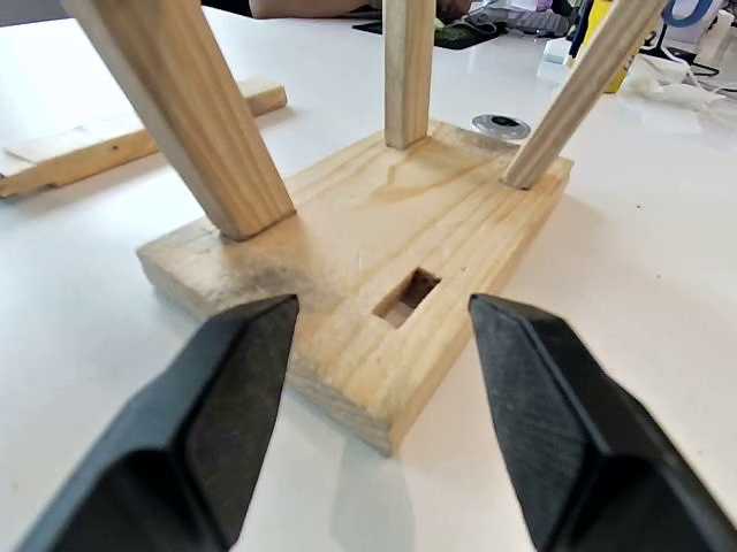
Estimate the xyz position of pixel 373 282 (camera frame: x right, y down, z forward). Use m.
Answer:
(0.000, -0.005, 0.150)

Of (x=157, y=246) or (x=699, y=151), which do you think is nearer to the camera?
(x=157, y=246)

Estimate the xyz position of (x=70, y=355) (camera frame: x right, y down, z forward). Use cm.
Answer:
(-12.2, 2.5, 14.0)

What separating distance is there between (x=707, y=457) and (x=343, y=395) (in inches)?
5.27

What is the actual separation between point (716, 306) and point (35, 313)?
33.1 cm

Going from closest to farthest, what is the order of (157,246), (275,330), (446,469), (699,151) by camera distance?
(275,330), (446,469), (157,246), (699,151)

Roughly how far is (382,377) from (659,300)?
161 mm

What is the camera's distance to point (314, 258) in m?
0.159

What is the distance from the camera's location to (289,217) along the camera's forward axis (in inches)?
7.09

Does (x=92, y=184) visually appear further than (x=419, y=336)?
Yes

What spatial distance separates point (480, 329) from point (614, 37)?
15.1cm

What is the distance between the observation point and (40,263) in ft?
0.573

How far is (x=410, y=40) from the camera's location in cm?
20.3

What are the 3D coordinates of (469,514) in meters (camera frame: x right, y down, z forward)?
(0.029, 0.068, 0.108)

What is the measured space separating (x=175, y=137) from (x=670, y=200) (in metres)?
0.324

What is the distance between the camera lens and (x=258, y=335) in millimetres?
77

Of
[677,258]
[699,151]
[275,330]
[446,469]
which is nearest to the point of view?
[275,330]

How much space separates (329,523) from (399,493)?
0.023 m

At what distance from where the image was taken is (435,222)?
0.184 metres

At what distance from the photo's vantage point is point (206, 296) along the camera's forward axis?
0.140 metres

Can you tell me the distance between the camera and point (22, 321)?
15.0 cm

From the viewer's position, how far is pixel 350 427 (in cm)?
12.2

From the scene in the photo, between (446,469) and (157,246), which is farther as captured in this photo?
(157,246)
